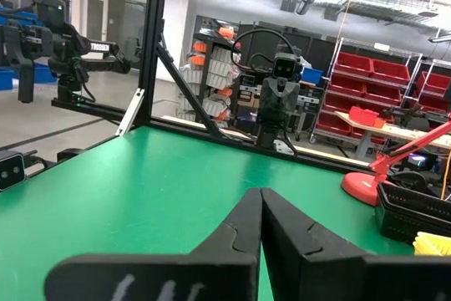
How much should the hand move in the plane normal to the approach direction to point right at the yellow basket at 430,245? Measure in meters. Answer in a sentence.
It's 0.227 meters to the right and 0.162 meters down in the gripper's frame.
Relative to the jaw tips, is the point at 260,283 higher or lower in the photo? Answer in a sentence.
The point at 260,283 is lower in the photo.
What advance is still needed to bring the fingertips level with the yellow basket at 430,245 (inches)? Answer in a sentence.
Along the tool axis, the yellow basket at 430,245 sits beyond the tool tip by 6.5 inches.
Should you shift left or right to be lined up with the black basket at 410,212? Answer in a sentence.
Relative to the end effector, the black basket at 410,212 falls on the right.
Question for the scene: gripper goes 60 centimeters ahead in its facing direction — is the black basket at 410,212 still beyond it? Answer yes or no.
No
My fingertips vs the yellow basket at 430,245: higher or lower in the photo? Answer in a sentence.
In the photo, the fingertips appear higher than the yellow basket at 430,245.
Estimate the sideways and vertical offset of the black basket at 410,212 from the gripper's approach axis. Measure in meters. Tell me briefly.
It's 0.273 meters to the right and 0.184 meters down.
